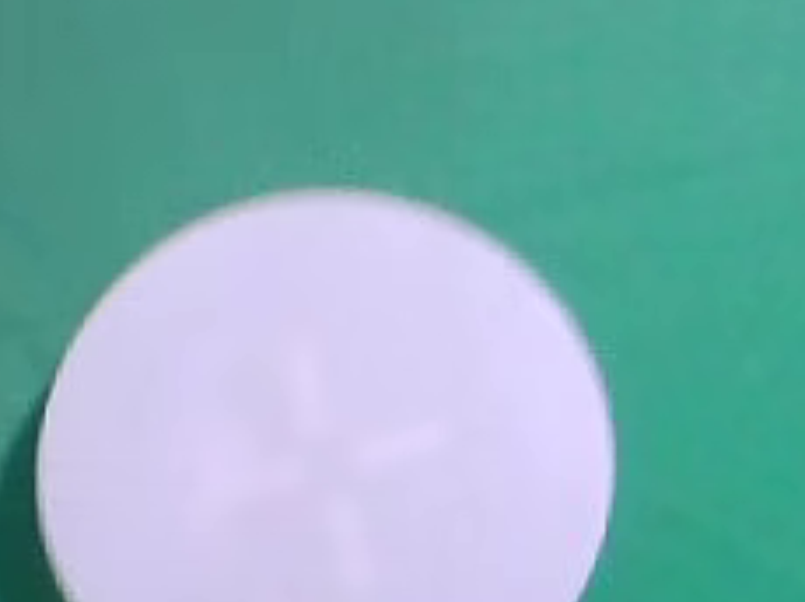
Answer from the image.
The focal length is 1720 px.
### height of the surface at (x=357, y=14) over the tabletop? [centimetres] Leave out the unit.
0.0

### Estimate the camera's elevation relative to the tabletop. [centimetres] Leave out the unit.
34.9

